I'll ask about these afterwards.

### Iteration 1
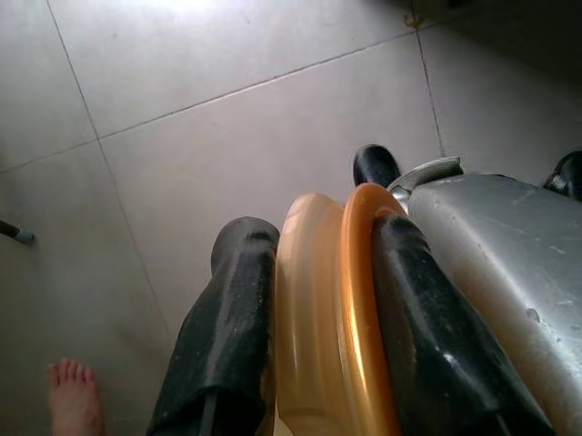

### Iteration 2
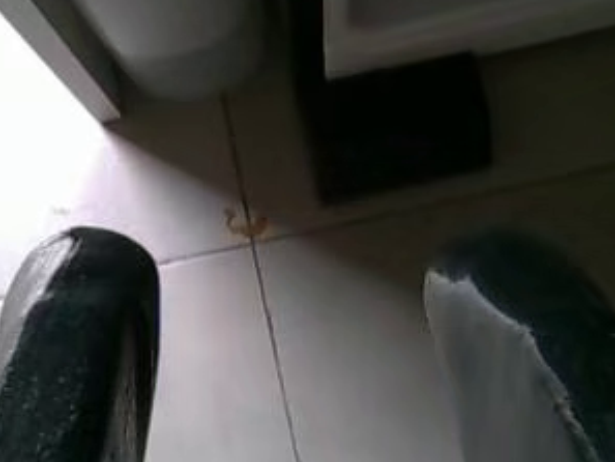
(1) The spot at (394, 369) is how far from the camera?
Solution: 0.547 m.
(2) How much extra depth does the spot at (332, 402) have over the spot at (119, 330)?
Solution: Depth difference is 0.473 m.
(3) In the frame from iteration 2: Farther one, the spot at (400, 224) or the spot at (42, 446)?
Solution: The spot at (400, 224) sits farther back.
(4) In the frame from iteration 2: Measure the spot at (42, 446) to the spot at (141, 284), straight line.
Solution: Around 0.027 m.
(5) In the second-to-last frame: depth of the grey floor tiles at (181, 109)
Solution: Roughly 0.666 m from the viewpoint.
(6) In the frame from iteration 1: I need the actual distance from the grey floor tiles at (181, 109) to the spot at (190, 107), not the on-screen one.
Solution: Around 0.018 m.
